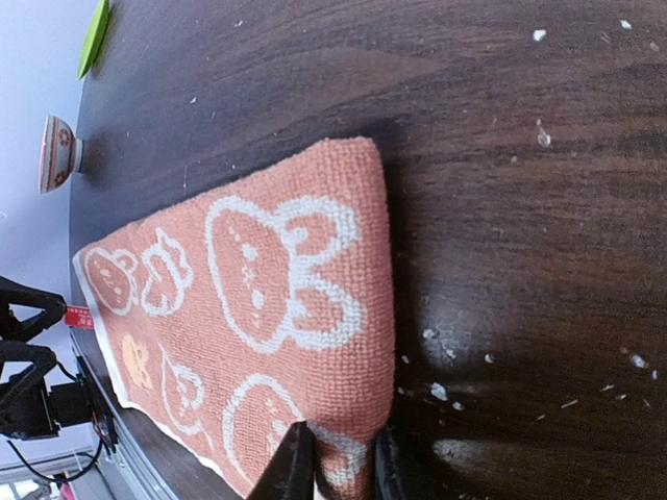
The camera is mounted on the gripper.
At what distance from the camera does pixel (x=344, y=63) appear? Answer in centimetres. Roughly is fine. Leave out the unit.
10

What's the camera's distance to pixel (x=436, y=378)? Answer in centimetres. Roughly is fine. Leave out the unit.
8

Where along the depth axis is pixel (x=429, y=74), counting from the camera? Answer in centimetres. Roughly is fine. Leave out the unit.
8

